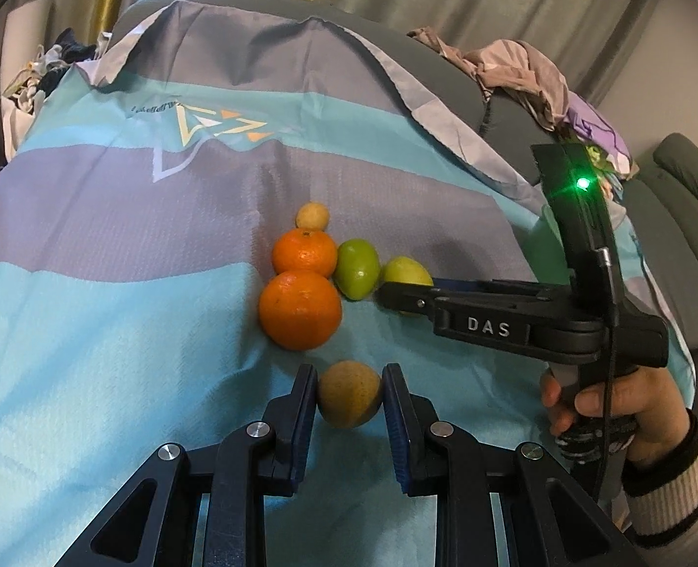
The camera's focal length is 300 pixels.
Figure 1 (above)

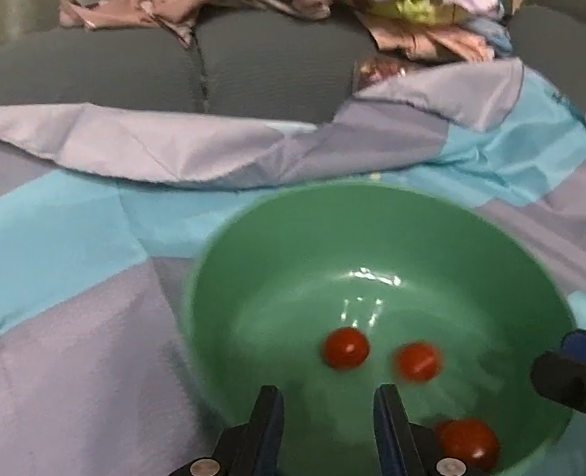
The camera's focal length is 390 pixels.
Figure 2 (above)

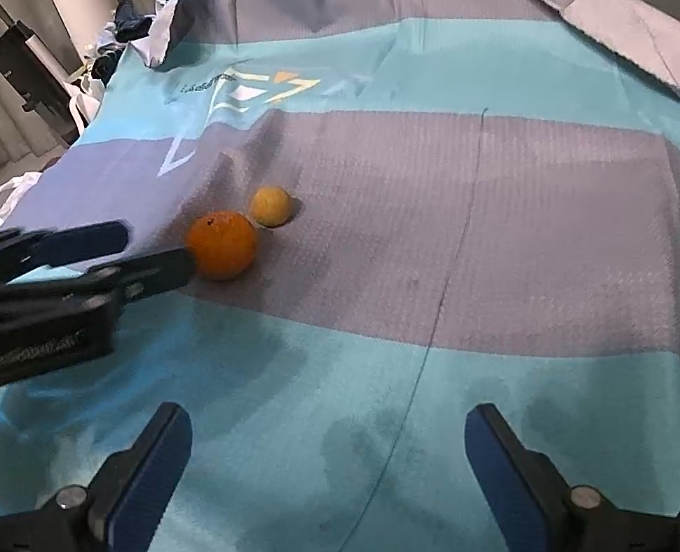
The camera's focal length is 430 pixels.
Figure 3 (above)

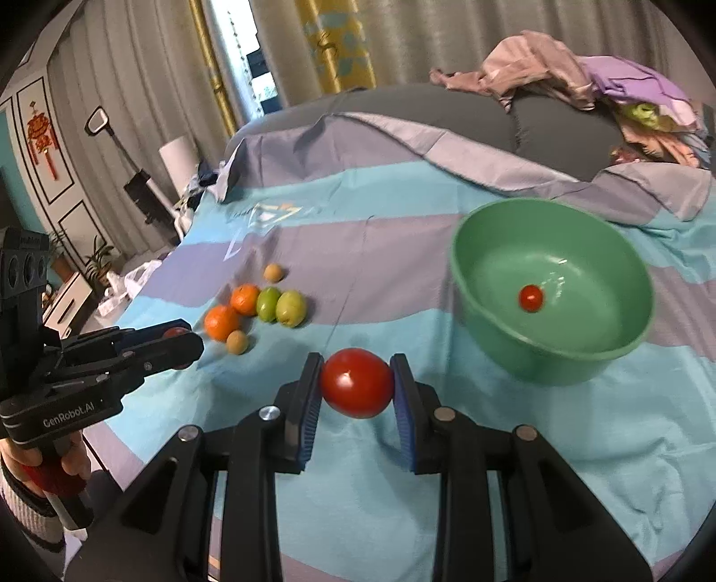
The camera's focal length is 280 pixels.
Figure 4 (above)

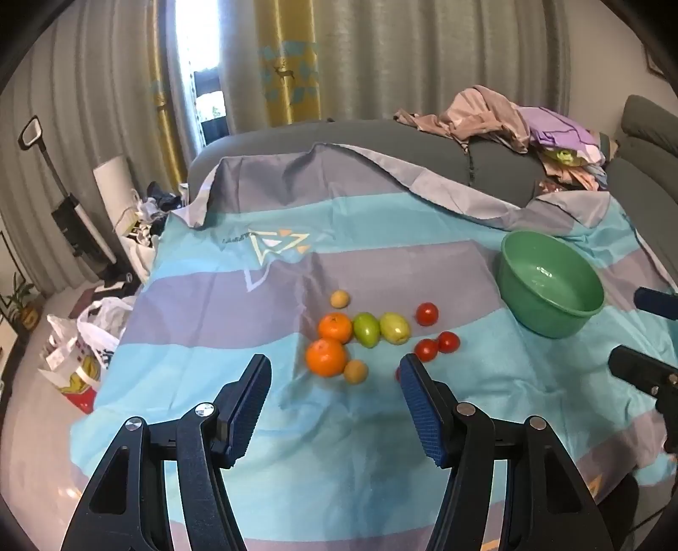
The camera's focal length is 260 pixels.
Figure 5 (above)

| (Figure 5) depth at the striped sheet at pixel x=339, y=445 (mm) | 219 |
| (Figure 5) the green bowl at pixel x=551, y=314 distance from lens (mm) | 256 |
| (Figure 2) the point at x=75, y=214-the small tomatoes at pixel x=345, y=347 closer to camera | small tomatoes at pixel x=345, y=347 |
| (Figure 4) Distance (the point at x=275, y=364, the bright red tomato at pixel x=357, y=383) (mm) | 199 |
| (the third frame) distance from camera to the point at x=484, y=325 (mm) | 193 |
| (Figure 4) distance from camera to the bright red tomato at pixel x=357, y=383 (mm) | 98 |
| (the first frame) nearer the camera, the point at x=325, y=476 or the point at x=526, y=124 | point at x=325, y=476 |
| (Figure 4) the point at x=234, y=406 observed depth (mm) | 231 |
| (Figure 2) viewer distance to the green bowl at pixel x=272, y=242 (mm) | 245 |
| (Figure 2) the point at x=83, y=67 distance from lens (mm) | 390 |
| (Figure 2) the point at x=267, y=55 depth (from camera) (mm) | 488 |
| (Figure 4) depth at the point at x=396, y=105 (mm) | 487 |
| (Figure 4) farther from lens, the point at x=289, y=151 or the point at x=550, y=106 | point at x=289, y=151 |
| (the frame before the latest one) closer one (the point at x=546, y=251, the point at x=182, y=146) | point at x=546, y=251 |
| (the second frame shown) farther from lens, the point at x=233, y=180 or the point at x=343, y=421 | point at x=233, y=180 |
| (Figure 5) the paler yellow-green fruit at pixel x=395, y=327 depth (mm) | 309 |
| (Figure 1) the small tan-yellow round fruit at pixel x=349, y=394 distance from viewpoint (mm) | 105 |
